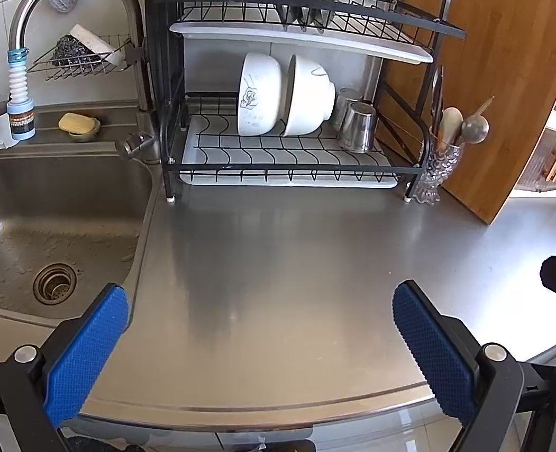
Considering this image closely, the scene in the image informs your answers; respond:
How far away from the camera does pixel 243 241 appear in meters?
0.448

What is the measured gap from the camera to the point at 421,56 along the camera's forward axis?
0.378 metres

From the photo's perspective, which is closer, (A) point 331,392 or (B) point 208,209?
(A) point 331,392

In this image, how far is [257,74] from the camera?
46.8 cm

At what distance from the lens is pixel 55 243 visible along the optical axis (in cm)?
65.4

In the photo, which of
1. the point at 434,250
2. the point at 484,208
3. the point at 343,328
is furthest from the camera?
the point at 484,208

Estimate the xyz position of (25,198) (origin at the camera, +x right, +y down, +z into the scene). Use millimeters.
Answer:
(-615, -51, 619)

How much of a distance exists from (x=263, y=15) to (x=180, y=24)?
0.743 ft

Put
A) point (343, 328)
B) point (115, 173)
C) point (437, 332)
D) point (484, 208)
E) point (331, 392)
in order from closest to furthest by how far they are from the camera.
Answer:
1. point (437, 332)
2. point (331, 392)
3. point (343, 328)
4. point (484, 208)
5. point (115, 173)

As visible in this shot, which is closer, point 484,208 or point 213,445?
point 484,208

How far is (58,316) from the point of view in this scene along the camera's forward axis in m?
0.541

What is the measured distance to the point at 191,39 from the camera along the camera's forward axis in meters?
0.529

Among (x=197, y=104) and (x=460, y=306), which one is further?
(x=197, y=104)

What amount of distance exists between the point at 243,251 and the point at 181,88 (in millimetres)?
339

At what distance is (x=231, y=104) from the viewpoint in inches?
24.75

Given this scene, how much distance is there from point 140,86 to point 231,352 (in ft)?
1.411

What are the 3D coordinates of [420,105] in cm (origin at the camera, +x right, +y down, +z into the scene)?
(24.0, -19.5, 48.1)

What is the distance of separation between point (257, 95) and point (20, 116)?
14.28 inches

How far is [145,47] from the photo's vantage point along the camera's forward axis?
0.416m

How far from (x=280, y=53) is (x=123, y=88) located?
0.339 metres

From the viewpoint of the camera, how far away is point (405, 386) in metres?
0.321

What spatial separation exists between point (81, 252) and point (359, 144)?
2.114 ft

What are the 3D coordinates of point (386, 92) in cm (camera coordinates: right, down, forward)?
(22.0, -25.9, 58.4)
